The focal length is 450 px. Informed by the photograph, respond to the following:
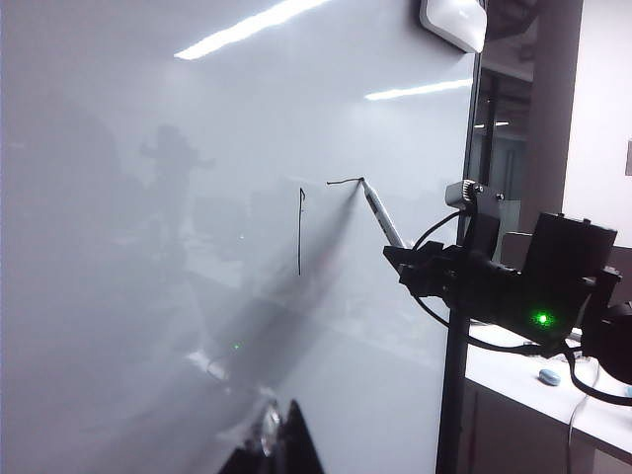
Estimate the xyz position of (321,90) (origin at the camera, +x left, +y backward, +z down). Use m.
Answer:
(0.003, -0.519, -0.171)

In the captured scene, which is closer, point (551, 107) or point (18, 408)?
point (18, 408)

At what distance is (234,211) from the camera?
1.494 feet

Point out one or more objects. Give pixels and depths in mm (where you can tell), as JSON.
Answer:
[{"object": "stroke", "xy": [353, 180], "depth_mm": 568}, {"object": "pen", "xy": [382, 215]}, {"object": "white desk", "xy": [513, 380], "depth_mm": 1247}]

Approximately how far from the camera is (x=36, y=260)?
345 millimetres

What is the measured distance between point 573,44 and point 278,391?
3156 millimetres

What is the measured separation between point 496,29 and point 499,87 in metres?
0.43

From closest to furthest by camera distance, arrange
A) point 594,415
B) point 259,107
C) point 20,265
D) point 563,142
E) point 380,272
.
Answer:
point 20,265 < point 259,107 < point 380,272 < point 594,415 < point 563,142

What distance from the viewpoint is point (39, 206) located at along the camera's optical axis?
0.34 m

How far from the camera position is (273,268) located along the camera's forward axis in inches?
19.59

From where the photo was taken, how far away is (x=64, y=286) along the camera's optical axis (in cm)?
36.1

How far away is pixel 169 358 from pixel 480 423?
1414 millimetres

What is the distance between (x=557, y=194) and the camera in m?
2.98

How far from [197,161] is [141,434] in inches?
10.26

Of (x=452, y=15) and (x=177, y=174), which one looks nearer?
(x=177, y=174)

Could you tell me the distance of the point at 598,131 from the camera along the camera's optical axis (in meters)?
2.87

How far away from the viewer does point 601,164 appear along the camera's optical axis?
2896 millimetres

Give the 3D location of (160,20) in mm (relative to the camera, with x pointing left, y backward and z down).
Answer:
(139, -381, -184)
